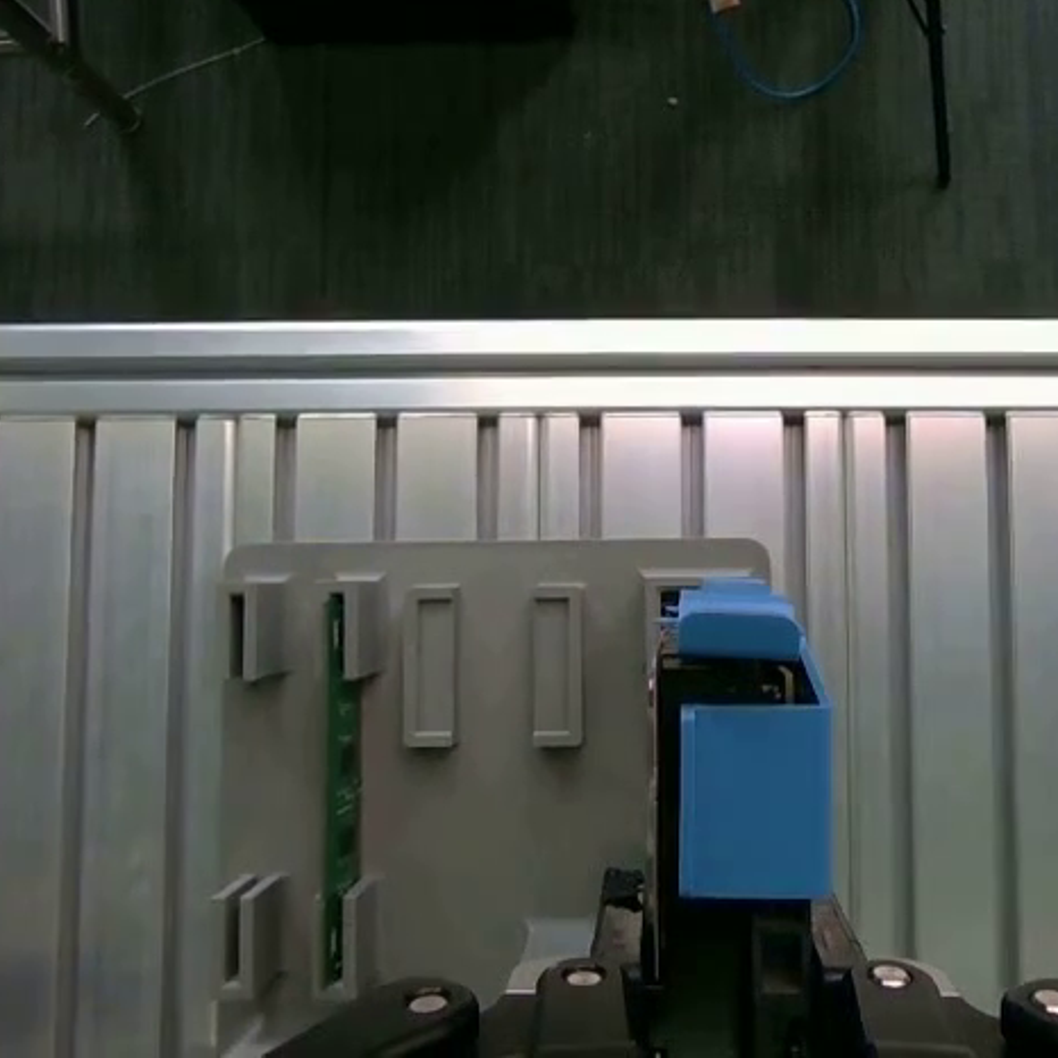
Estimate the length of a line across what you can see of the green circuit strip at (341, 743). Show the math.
Physical span ~ 13.2 cm
Edge pixels: (341, 598), (341, 977)
Span in pixels = 977 - 598 = 379 px
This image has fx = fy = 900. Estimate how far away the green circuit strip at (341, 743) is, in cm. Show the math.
Distance = focal length * physical span / span in pixels = 900 * 13.2 / 379 = 31.3 cm
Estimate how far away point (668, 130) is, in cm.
120.3
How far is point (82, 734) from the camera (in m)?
0.342
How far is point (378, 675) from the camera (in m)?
0.333
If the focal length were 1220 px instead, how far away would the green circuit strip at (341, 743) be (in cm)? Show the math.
Distance = focal length * physical span / span in pixels = 1220 * 13.2 / 379 = 42.5 cm
